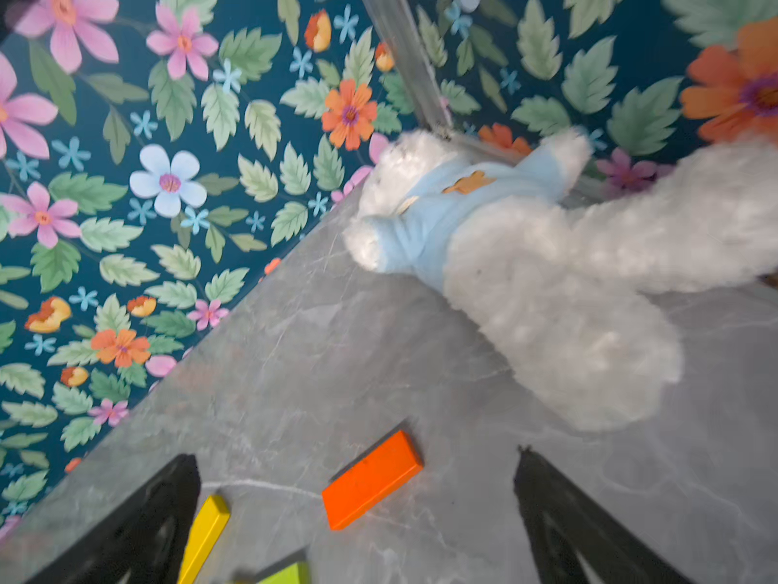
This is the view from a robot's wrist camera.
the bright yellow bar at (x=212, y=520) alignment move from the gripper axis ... left: 0.138 metres, down: 0.260 metres
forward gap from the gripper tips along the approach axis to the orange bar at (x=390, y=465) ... 0.114 metres
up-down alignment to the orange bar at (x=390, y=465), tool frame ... down: 0.151 metres
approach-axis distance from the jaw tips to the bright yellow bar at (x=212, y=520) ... 0.135 metres
